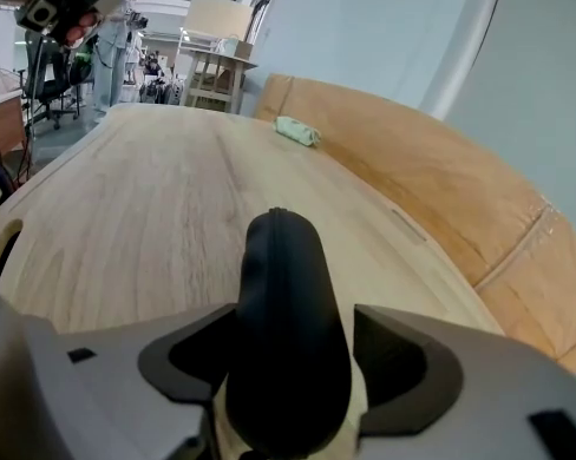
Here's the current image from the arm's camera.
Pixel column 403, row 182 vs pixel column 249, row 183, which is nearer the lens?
pixel column 249, row 183
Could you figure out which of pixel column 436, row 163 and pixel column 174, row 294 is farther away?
pixel column 436, row 163
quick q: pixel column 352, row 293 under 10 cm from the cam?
No.
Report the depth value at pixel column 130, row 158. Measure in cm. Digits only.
21.4
